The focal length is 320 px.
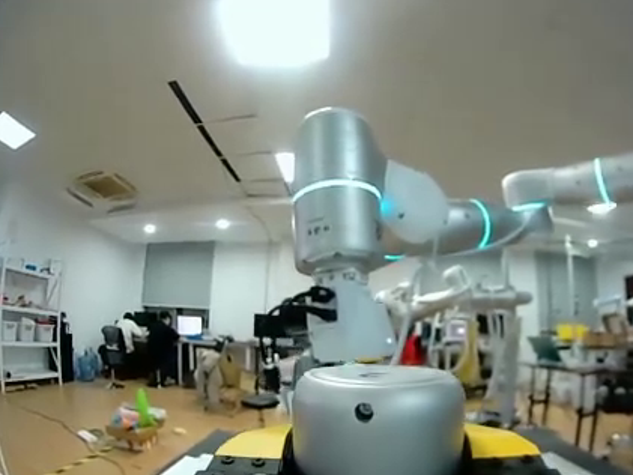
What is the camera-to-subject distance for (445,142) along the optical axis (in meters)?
2.65

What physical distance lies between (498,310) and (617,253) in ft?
14.31

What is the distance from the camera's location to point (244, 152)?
10.097ft

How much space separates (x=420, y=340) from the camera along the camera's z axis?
3.99 m

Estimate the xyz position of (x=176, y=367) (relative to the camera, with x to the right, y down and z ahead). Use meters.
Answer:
(-2.245, 1.854, 4.296)

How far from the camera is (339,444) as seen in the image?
63 mm

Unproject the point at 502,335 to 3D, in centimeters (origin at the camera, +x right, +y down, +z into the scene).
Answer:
(122.9, 63.6, 178.2)

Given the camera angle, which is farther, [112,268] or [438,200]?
[112,268]

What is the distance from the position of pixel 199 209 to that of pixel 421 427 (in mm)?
4555

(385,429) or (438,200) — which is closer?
(385,429)

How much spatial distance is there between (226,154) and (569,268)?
15.835ft

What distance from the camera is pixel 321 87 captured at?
2.20 m

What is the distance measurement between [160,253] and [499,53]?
206.46 inches

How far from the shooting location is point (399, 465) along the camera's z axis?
58 millimetres

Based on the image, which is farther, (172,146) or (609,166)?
(172,146)

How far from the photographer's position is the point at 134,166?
314.3cm

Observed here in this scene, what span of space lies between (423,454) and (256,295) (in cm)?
476.7

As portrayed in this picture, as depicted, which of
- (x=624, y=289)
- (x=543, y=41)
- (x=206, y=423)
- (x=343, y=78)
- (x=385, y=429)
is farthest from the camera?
(x=624, y=289)

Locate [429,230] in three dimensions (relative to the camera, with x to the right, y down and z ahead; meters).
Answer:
(0.143, -0.011, 0.392)

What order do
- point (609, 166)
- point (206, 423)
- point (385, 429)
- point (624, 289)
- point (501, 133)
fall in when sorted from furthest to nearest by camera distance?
point (624, 289) → point (206, 423) → point (501, 133) → point (609, 166) → point (385, 429)

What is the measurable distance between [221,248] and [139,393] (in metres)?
3.08

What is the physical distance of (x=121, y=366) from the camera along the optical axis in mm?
3834

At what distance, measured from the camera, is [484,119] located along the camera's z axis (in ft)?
7.34
